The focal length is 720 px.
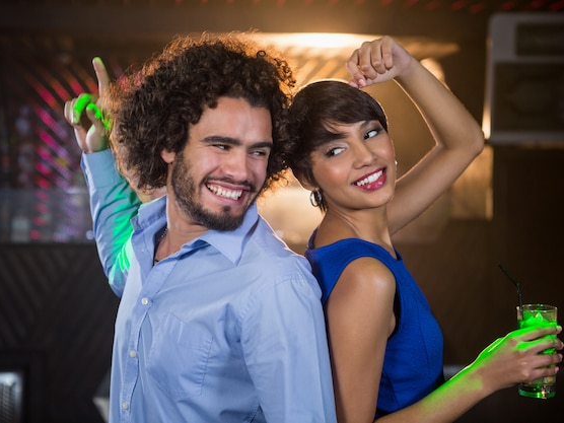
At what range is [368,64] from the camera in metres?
1.58

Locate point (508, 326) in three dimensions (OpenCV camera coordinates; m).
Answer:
(1.31, 0.66, 4.15)

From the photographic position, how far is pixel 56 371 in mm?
4332

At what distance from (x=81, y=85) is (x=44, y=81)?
0.25m

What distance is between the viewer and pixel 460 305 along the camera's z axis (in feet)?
14.9

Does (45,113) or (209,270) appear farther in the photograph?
(45,113)

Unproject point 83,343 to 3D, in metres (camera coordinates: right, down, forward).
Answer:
(-1.21, 0.80, 4.36)

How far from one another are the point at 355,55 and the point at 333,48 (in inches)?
103

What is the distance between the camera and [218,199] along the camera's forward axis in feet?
4.66

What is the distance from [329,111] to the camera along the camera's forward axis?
1.57m

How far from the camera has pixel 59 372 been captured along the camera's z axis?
4.34 metres

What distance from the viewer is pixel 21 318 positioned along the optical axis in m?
4.32

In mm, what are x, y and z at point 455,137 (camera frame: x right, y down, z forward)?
(463, -197, 1905)

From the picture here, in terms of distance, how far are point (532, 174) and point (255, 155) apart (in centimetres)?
303

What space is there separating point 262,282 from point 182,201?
0.96ft

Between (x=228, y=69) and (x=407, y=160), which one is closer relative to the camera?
(x=228, y=69)

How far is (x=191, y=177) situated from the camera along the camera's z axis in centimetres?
146

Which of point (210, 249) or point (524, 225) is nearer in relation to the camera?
point (210, 249)

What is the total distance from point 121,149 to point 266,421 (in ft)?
2.71

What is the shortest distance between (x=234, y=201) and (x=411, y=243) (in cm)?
323

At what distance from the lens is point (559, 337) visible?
3.95 metres
